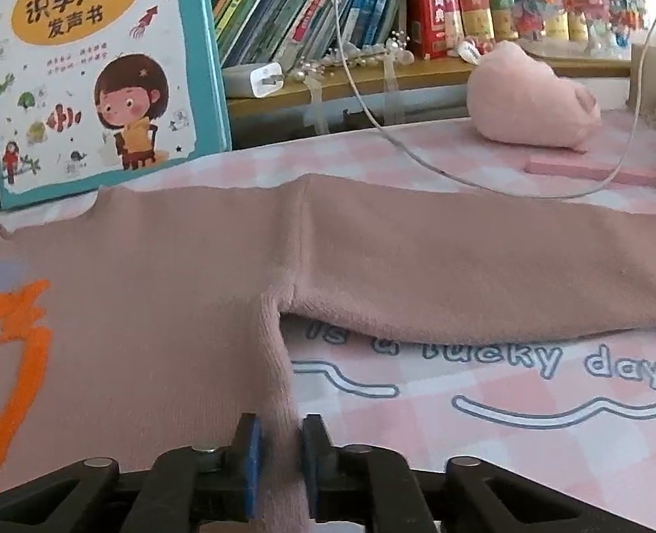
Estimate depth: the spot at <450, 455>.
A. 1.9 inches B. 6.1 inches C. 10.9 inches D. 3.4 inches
B
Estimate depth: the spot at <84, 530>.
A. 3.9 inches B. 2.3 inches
B
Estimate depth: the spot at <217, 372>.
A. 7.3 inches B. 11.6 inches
A
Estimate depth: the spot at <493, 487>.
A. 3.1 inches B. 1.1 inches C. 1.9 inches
A
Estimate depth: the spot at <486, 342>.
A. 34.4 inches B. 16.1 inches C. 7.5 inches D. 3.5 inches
C
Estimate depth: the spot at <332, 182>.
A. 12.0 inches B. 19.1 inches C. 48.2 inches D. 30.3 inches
A
